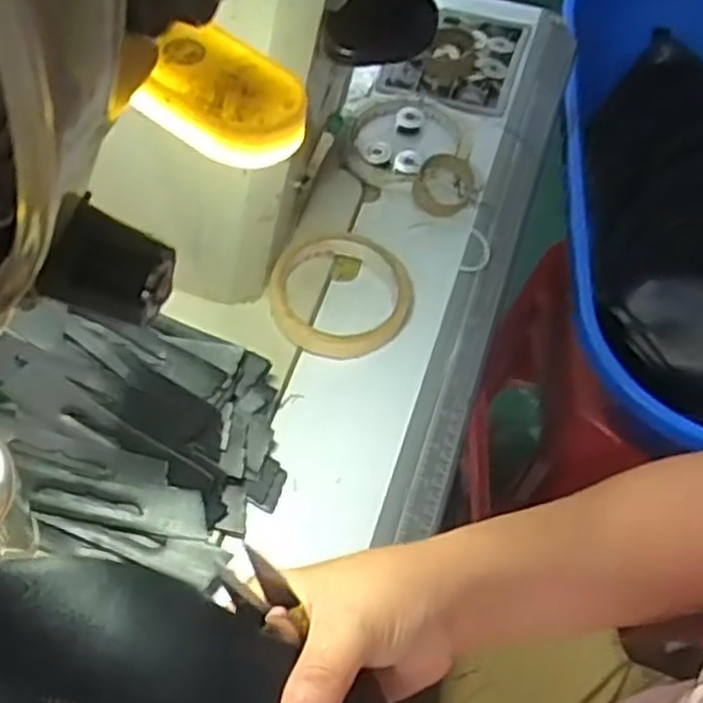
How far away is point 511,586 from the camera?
13.55 inches

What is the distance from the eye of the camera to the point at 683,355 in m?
0.670

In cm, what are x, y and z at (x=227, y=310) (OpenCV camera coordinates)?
(-8.0, -2.5, 52.6)

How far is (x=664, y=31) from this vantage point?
0.903m

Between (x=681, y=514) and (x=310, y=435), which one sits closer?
(x=681, y=514)

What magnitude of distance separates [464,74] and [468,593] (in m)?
0.452

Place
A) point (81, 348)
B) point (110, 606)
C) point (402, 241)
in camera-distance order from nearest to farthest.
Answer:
point (110, 606), point (81, 348), point (402, 241)

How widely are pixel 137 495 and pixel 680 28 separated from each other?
0.742m

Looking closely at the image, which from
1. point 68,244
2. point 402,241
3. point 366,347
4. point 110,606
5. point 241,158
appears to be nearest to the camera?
point 68,244

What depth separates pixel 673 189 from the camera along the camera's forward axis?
32.24 inches

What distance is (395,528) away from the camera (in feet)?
1.596

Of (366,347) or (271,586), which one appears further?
(366,347)

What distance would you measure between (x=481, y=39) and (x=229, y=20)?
14.71 inches

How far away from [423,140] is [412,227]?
7.7cm

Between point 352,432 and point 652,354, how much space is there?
10.30 inches

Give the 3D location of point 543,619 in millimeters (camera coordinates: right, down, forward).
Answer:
(81, 116, 356)

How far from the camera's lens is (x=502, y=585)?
0.342 meters

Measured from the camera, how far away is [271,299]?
53.6 cm

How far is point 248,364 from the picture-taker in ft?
1.561

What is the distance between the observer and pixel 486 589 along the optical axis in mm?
339

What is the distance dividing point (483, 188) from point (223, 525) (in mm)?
307

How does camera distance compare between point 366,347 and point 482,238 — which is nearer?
point 366,347

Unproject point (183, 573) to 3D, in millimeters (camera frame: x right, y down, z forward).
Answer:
(-90, 119, 422)
